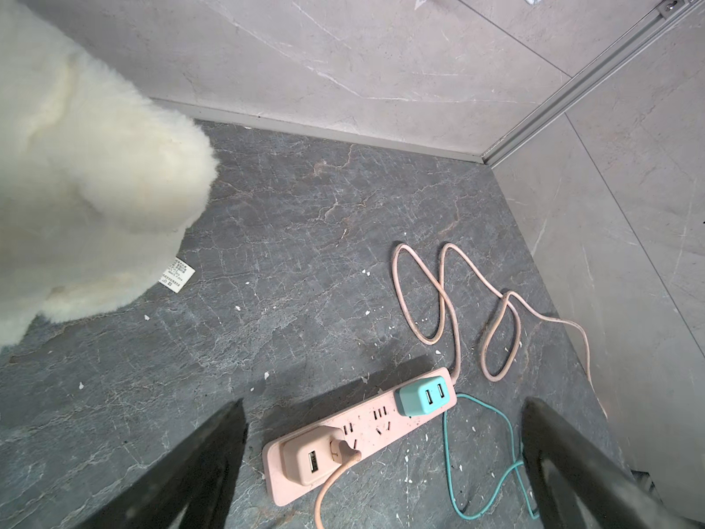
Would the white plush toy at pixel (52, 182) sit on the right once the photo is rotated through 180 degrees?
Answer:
Yes
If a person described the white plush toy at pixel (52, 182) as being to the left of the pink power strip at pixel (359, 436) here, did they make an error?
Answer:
No
